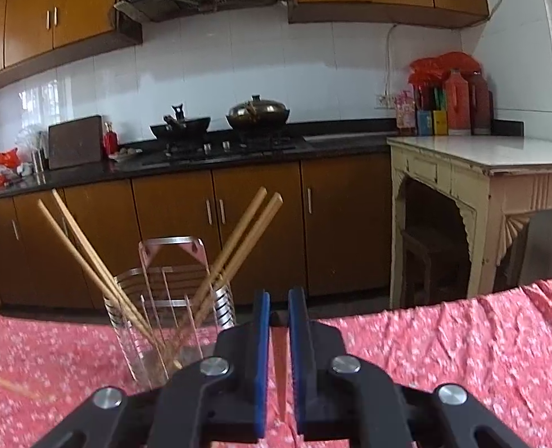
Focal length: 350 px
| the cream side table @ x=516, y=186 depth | 25.9 inches. |
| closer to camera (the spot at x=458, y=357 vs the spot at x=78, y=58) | The spot at x=458, y=357. |
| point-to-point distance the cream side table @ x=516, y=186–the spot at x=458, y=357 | 19.7 inches. |
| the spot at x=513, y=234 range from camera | 27.6 inches. |
